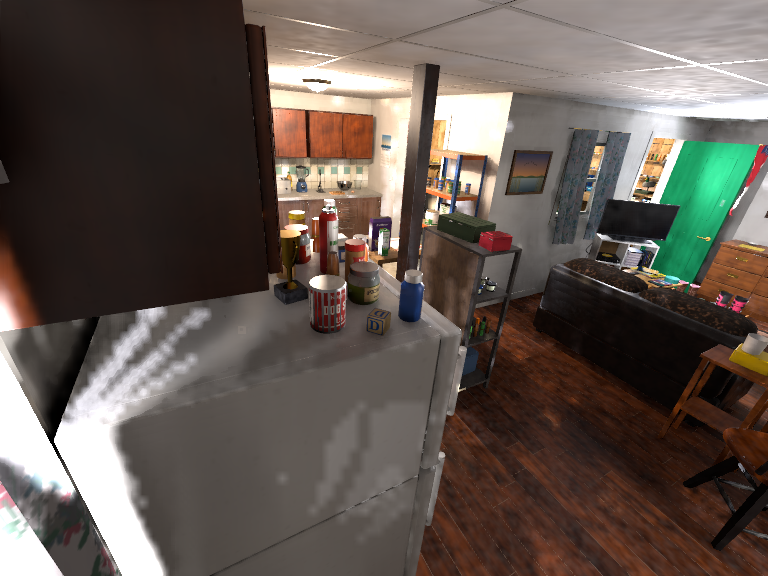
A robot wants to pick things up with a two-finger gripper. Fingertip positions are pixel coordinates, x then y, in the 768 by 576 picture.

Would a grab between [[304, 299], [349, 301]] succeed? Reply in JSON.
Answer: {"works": true}

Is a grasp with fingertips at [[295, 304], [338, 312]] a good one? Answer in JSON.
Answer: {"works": false, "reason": "misses"}

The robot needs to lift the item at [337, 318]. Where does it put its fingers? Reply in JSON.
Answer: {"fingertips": [[305, 296], [349, 296]]}

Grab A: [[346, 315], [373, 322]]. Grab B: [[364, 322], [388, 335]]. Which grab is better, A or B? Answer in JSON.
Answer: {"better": "B", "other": "finger_hits_object"}

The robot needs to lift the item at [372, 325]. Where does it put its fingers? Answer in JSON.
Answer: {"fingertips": [[365, 322], [392, 330]]}

